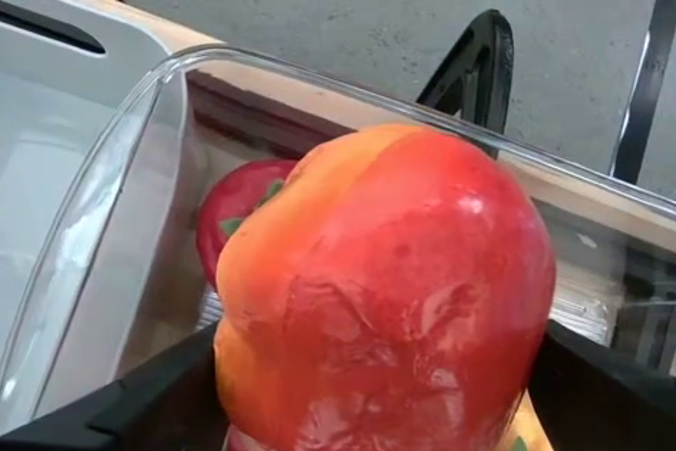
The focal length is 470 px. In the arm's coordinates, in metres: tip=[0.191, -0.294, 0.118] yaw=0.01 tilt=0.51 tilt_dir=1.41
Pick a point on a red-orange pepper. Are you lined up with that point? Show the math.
Red-orange pepper: at (382, 316)
Going straight down, the gripper lands at: (382, 340)
Gap right in the image ≈ -0.007 m
Gap up in the image ≈ 0.005 m
Image right, in the arm's axes = (cos(yaw), sin(yaw)) = (cos(0.01), sin(0.01)) = (1.000, 0.010)
Image up, in the arm's axes = (-sin(yaw), cos(yaw)) = (-0.010, 1.000)
Move = gap right × image right + gap up × image up = -0.007 × (1.000, 0.010) + 0.005 × (-0.010, 1.000) = (-0.007, 0.005) m
Target = tip + move = (0.191, -0.294) + (-0.007, 0.005) = (0.184, -0.289) m
Length of the move = √((-0.007)² + 0.005²) = 0.009 m
Lined up (within 0.02 m)? 0.009 < 0.02, so yes
